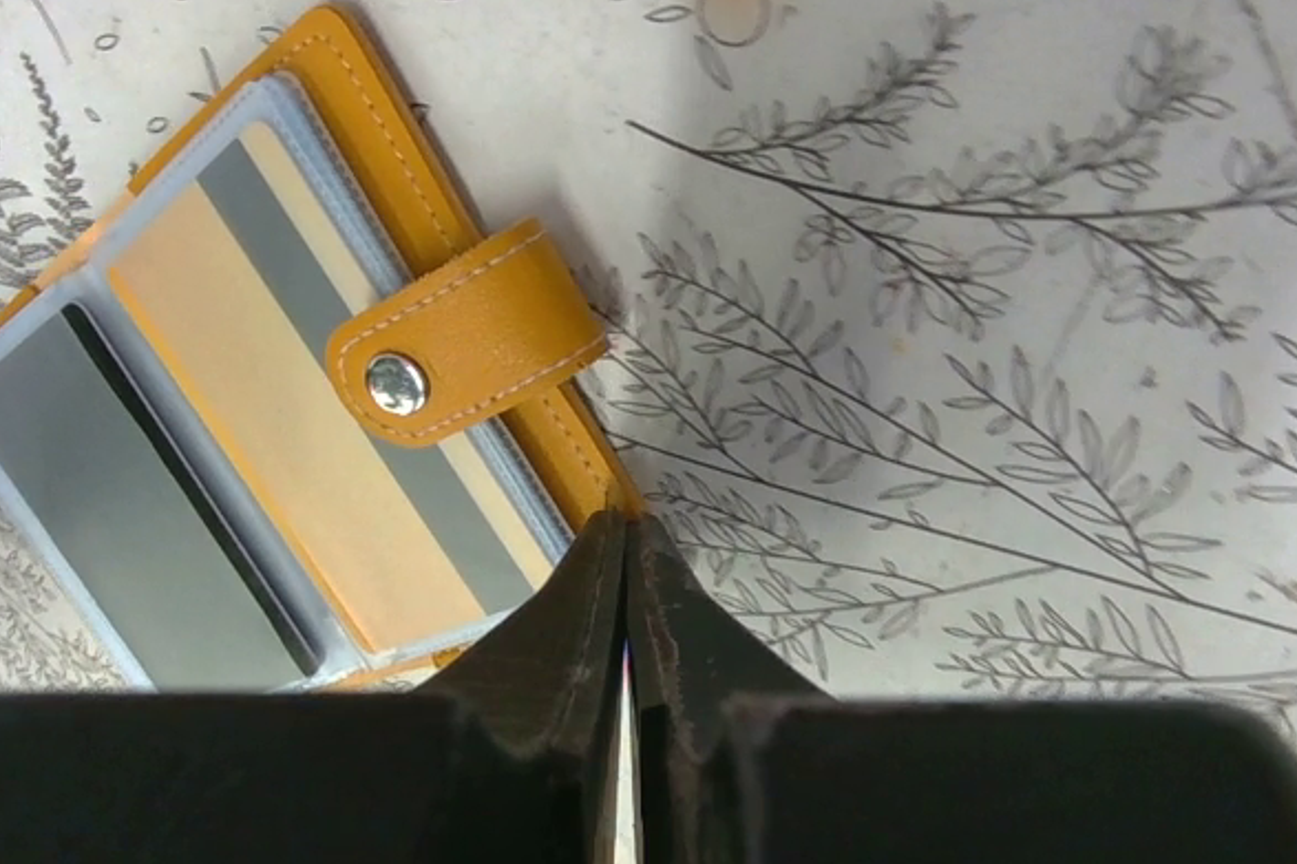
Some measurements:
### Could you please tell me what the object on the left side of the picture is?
It is a mustard-yellow card holder with clear plastic sleeves.

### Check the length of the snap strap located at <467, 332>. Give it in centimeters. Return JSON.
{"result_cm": 3.8}

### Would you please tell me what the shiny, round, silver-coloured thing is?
It is a metal snap button.

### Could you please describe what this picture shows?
A mustard-yellow card holder with clear sleeves and a snap closure lies on a pale surface printed with dark leafy branches, with dark gripper fingers at the bottom edge.

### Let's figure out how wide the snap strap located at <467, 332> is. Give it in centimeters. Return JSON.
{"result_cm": 2.1}

